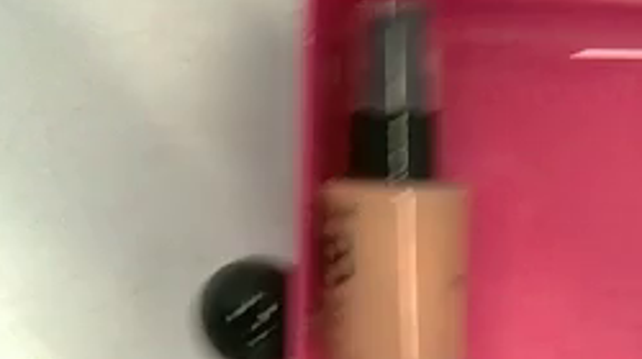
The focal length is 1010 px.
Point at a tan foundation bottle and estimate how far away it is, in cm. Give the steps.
Position in the image: (391, 221)
Opposite edges: (322, 194), (463, 194)
Apparent size = 463 - 322 = 141 px
True size ≈ 3.4 cm
Depth = focal length * true size / apparent size = 1010 * 3.4 / 141 = 24.4 cm
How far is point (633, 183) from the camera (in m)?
0.266
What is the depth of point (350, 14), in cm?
23.9
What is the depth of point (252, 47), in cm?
35.0
